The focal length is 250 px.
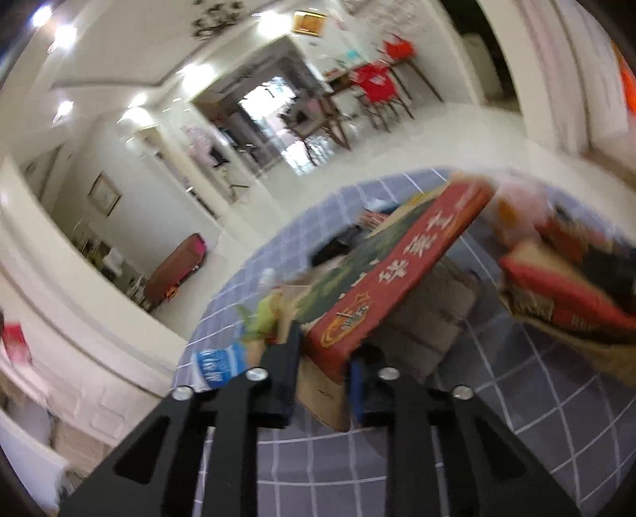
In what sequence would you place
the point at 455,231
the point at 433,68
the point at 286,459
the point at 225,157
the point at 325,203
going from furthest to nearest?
the point at 225,157 > the point at 433,68 > the point at 325,203 > the point at 286,459 > the point at 455,231

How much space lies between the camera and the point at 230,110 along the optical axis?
398.9 centimetres

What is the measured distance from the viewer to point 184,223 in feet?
8.91

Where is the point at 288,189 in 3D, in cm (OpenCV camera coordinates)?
(-34.0, -86.0, 268.3)

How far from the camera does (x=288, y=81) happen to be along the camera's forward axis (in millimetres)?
3822

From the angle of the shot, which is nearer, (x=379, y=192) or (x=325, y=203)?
(x=379, y=192)

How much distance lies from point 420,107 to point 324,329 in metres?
3.33

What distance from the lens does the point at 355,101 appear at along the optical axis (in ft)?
10.59

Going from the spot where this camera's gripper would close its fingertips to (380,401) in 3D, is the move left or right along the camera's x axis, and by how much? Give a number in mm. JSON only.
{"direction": "right", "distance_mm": 20}

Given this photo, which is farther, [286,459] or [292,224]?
[292,224]

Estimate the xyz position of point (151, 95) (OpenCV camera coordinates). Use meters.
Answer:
(-2.614, -2.652, 2.438)

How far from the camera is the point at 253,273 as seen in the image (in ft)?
1.05

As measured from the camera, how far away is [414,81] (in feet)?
7.66

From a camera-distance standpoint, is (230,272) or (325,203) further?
(230,272)

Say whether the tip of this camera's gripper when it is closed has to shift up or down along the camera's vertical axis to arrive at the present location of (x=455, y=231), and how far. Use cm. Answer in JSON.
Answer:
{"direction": "up", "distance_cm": 5.0}

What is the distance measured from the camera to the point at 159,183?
92.79 inches

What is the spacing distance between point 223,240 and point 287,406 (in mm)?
3018

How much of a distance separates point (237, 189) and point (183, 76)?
7.835 feet

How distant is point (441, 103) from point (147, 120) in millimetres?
4085

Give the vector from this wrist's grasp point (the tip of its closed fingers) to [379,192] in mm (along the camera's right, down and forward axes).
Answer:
(73, -122, 147)

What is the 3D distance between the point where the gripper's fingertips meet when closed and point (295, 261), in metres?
0.16

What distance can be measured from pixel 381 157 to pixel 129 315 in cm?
237.0

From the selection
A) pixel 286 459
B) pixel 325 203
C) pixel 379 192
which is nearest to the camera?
pixel 286 459

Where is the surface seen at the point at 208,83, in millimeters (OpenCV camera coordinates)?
(-1829, -3013, 2909)

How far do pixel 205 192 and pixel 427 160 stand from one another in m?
3.33

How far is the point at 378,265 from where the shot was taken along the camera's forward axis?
0.357 feet

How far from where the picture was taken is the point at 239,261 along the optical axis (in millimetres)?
2148
